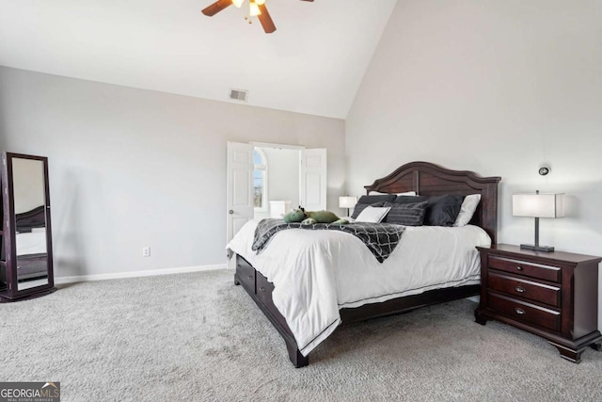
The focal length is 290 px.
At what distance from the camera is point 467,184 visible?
3.20m

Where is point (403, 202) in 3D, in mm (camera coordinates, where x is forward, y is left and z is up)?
(3461, -1231, -22)

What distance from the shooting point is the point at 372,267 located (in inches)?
85.0

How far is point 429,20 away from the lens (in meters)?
3.70

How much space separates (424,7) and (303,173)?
292cm

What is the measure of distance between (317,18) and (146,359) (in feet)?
13.8

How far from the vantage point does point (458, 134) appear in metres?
3.35

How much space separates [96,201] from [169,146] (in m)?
1.23

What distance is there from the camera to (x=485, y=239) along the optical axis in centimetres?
285

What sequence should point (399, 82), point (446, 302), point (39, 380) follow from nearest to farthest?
point (39, 380)
point (446, 302)
point (399, 82)

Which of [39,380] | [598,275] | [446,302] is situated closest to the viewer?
[39,380]

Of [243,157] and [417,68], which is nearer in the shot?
[417,68]

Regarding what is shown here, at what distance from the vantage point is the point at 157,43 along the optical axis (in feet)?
12.2

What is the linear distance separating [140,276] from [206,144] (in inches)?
84.7

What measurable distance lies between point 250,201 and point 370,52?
3074mm

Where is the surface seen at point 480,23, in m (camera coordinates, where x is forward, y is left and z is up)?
(3.09, -1.91, 1.90)

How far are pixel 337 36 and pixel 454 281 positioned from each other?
3.58 meters

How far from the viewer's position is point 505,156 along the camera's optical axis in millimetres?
2877

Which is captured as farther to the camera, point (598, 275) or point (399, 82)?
point (399, 82)

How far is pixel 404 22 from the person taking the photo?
13.3ft

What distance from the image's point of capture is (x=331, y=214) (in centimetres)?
279

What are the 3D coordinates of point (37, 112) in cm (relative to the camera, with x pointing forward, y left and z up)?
(369, 336, 113)

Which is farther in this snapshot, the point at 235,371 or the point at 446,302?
the point at 446,302
